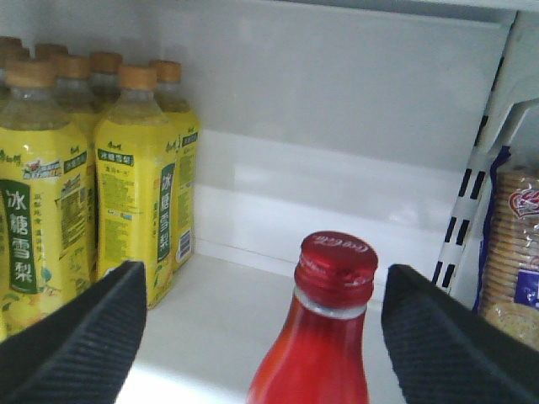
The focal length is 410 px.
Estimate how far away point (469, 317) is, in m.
0.09
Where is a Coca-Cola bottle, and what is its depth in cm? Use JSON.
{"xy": [313, 364], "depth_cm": 15.1}
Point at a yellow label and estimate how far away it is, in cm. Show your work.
Location: (136, 155)
Opposite edges: (99, 212), (170, 215)
Apparent size = √((170 − 99)² + (215 − 212)²) = 71 px
Actual size ≈ 6.0 cm
Distance from the camera = focal length × actual size / apparent size = 410 × 6.0 / 71 = 34.6 cm
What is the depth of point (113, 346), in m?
0.09
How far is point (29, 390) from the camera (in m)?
0.06
